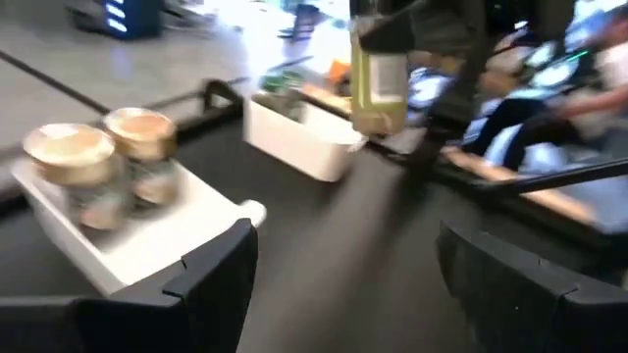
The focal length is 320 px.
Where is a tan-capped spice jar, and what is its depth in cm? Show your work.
Position in the image: (71, 148)
Edges: (58, 123), (111, 229)
Span in pixels = √((111 − 58)² + (229 − 123)²) = 119 px
Actual span ≈ 11.3 cm
Depth = focal length × actual span ÷ span in pixels = 320 × 11.3 ÷ 119 = 30.4 cm
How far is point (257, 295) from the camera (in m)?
0.339
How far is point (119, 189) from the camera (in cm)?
32.4
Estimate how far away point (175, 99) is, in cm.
243.6
